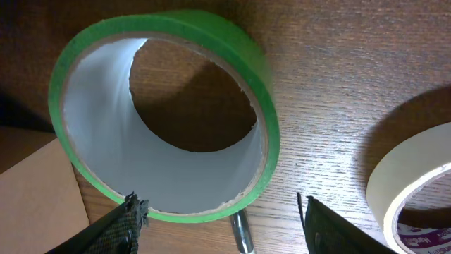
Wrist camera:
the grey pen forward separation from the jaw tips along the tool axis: 2 inches.
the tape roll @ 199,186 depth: 5 inches.
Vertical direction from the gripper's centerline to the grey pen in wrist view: Down.
